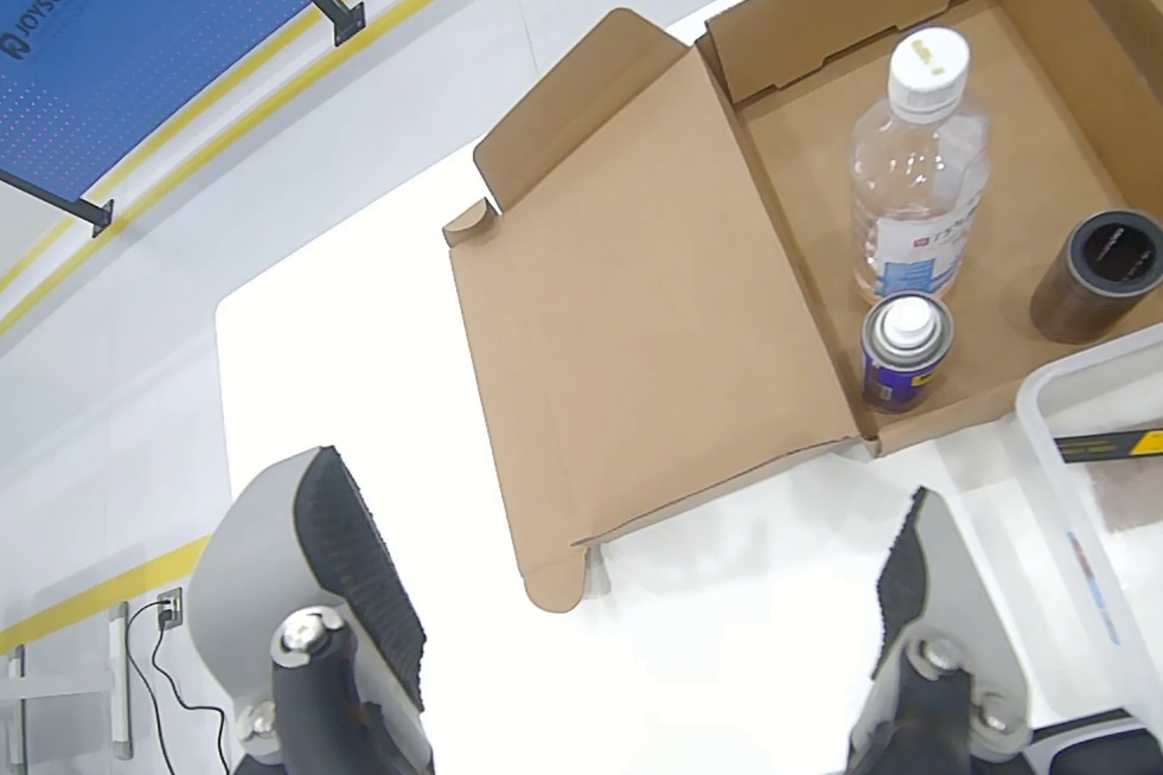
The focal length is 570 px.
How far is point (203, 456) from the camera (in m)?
1.755
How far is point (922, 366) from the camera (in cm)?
28.9
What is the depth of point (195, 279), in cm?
193.9
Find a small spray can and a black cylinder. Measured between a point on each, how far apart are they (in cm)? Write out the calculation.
Small spray can: at (909, 351), depth ≈ 28.3 cm
Black cylinder: at (1104, 275), depth ≈ 30.6 cm
Gap in the image plane ≈ 13.4 cm
Depth gap = 30.6 - 28.3 = 2.3 cm
Straight-line distance = √(gap in the image plane² + depth gap²) = √(13.4² + 2.3²) = 13.6 cm
